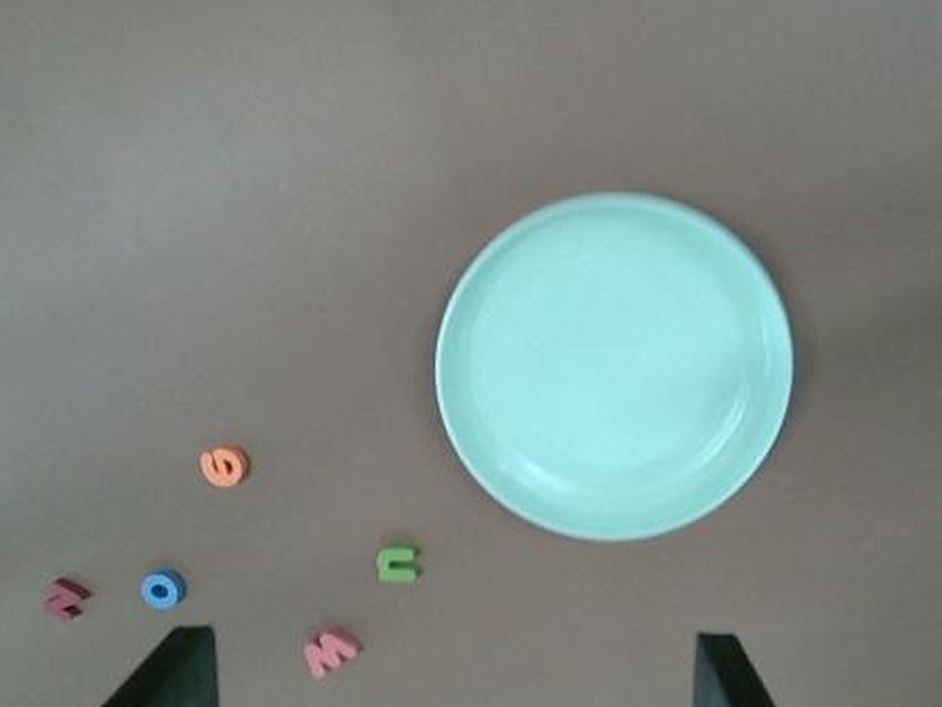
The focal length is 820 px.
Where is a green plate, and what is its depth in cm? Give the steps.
Position in the image: (617, 365)
Edges: (436, 368), (793, 368)
Apparent size = 793 - 436 = 357 px
Actual size ≈ 19.9 cm
Depth = focal length * actual size / apparent size = 820 * 19.9 / 357 = 45.7 cm
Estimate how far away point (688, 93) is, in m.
0.438
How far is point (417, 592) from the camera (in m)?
0.529
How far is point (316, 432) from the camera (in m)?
0.505
